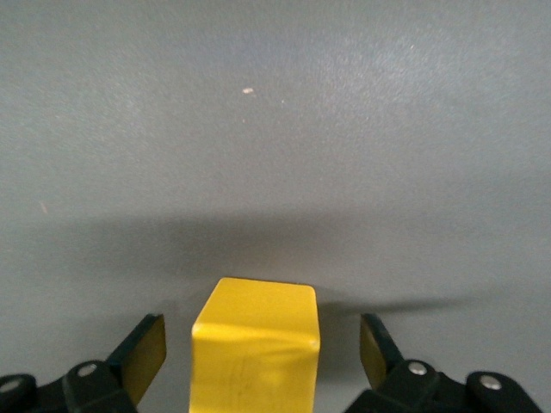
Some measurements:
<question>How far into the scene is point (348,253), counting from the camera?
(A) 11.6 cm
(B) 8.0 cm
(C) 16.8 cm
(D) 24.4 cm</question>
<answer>(C) 16.8 cm</answer>
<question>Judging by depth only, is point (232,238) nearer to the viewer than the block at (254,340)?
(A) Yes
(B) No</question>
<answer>(B) No</answer>
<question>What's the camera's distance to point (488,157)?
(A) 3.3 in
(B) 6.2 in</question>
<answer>(B) 6.2 in</answer>
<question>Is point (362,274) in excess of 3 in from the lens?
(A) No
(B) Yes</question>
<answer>(B) Yes</answer>
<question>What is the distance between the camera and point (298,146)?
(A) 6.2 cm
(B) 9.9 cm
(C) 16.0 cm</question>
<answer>(C) 16.0 cm</answer>
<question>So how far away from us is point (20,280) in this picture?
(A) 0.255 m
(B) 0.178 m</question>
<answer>(B) 0.178 m</answer>
